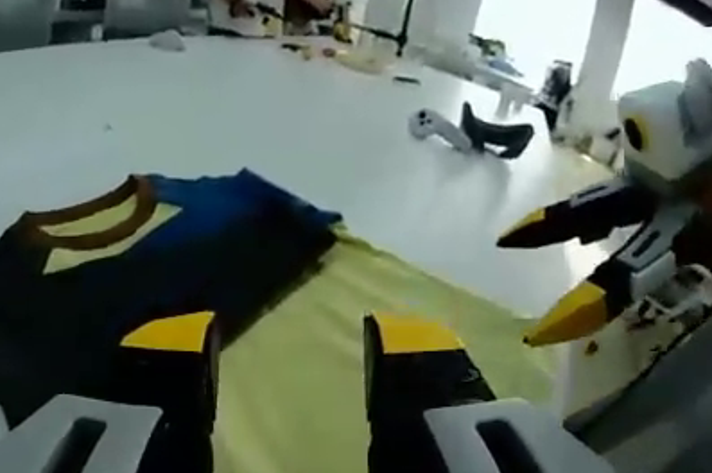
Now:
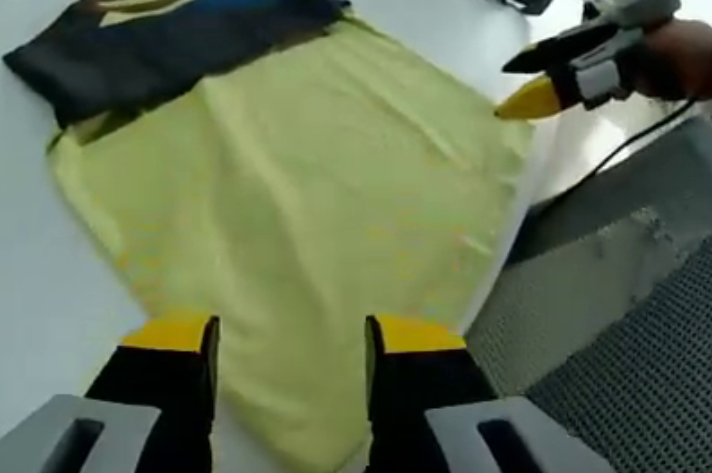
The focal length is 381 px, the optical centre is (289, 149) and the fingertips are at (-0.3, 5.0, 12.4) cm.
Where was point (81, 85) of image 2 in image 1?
[21, 372]
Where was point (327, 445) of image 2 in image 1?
out of view
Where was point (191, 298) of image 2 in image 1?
out of view
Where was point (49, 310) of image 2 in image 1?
out of view
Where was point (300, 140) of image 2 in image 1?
[317, 445]
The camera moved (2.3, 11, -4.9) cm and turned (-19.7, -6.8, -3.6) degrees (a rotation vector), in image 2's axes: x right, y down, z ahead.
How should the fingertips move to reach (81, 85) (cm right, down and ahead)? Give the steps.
Match in image 1: (21, 372)
Lens distortion: too large to triangulate
Depth: about 23.6 cm
Right of the camera: about -14.5 cm
Down from the camera: about -4.5 cm
From the fingertips = (right, down, depth) - fingertips = (-14.5, -4.5, 23.6) - (-0.3, 5.0, 12.4) = (-14.2, -9.5, 11.2) cm
Between the fingers? no
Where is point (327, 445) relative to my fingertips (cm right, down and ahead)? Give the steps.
Match in image 1: out of view, so can't triangulate
Depth: about 12.9 cm
Right of the camera: about 1.7 cm
Down from the camera: about 12.9 cm
From the fingertips = (right, down, depth) - fingertips = (1.7, 12.9, 12.9) - (-0.3, 5.0, 12.4) = (2.0, 7.9, 0.5) cm
Between the fingers? no
